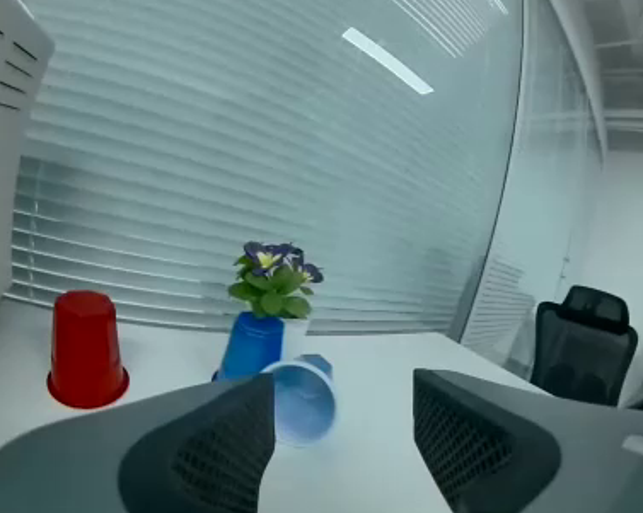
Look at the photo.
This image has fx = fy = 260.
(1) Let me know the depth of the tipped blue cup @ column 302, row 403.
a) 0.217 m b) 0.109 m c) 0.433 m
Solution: a)
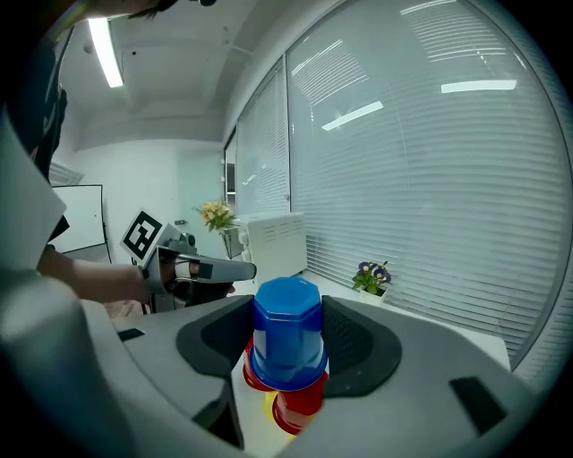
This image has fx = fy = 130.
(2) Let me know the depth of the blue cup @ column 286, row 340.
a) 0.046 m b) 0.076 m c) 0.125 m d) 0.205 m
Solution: b)
